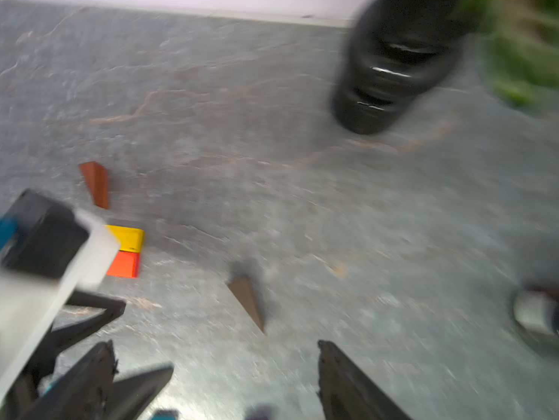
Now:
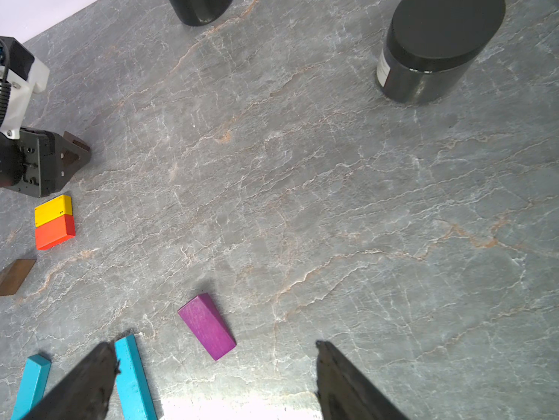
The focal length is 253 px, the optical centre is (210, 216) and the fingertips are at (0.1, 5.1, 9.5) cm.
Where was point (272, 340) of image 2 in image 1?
out of view
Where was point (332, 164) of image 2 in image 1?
[436, 361]
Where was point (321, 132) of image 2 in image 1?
[436, 323]
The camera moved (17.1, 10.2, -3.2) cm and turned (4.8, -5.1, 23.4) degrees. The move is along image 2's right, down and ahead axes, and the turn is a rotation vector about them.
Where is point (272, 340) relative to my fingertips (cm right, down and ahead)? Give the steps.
In image 1: out of view, so can't triangulate
Estimated depth ≈ 25.3 cm
Right of the camera ≈ 6.2 cm
Down from the camera ≈ 11.6 cm
From the fingertips = (right, down, depth) - fingertips = (6.2, 11.6, 25.3) - (0.1, 5.1, 9.5) = (6.1, 6.5, 15.8) cm
Would the fingertips close on that exact spot? no
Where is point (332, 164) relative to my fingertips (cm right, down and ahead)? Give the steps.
In image 1: (436, 361)
Lens distortion: small
Corrected for the turn = (436, 361) rotated by (-4.8, 5.1, -23.4) degrees = (541, 283)
Shift in x = 541 - 332 = 209 px
Pixels from centre = 541 - 210 = 331 px
Depth = (focal length × move right - pixels from centre × move ahead) / shift = (253 × 17.1 - 331 × (-3.2)) / 209 = (4326.3 - (-1059.2)) / 209 = 5385.5 / 209 = 25.8 cm
Right of the camera ≈ 12.4 cm
Down from the camera ≈ -4.9 cm
From the fingertips = (right, down, depth) - fingertips = (12.4, -4.9, 25.8) - (0.1, 5.1, 9.5) = (12.3, -10.0, 16.3) cm
Would the fingertips close on that exact spot? no
